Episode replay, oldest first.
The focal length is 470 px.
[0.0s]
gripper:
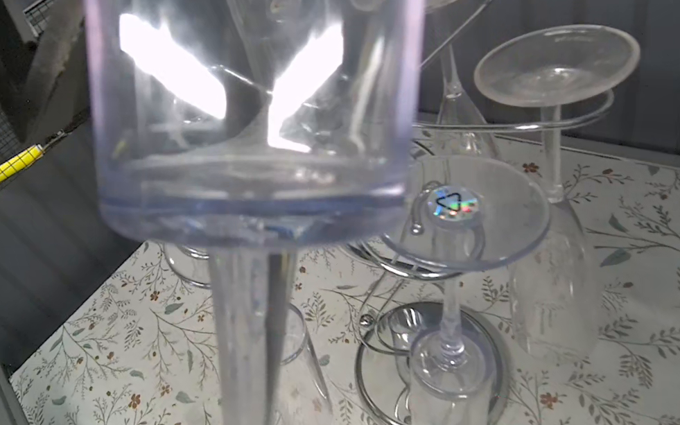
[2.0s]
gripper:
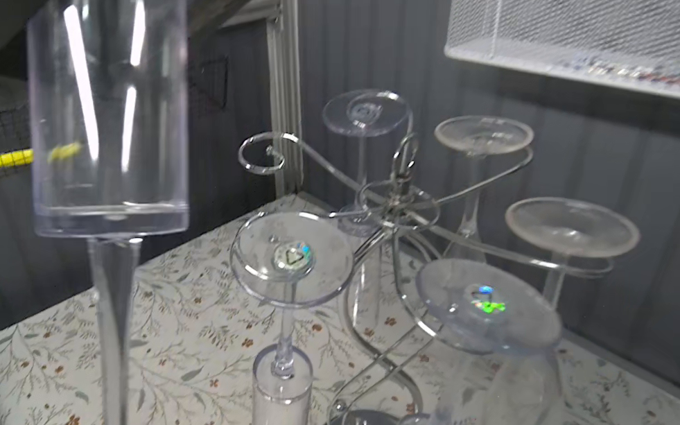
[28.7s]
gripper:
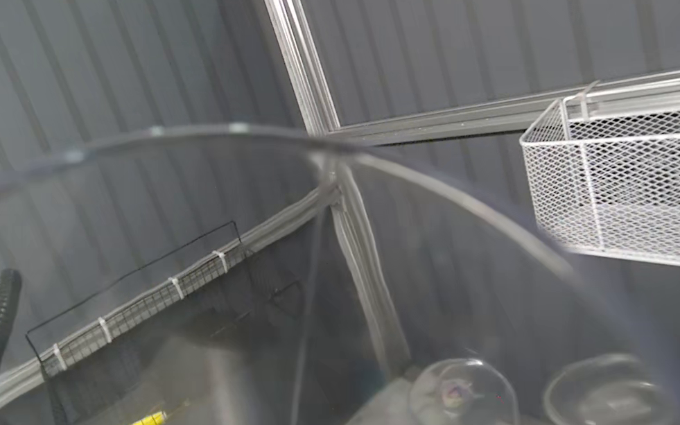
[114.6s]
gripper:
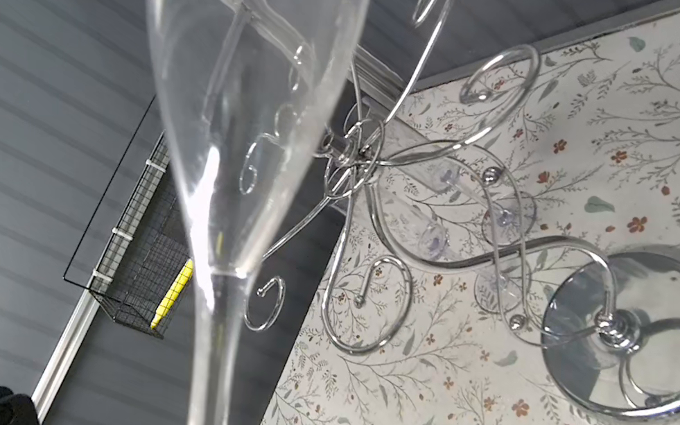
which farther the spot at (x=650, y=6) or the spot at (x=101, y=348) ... spot at (x=101, y=348)
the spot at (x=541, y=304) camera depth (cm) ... 55.1
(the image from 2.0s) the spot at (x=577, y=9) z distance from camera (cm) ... 49.1
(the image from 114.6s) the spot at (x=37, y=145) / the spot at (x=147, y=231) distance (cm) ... 22.3
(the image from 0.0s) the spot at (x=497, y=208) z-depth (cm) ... 21.0
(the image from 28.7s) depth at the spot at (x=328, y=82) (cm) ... 85.6
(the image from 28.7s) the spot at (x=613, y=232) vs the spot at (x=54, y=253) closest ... spot at (x=613, y=232)
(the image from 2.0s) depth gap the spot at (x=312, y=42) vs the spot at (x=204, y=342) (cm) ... 24.4
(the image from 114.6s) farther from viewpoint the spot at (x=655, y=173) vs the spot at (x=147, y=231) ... spot at (x=147, y=231)
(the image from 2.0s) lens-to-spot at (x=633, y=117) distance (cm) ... 60.0
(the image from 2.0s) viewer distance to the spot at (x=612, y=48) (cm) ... 48.7
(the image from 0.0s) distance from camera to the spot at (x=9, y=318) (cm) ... 69.3
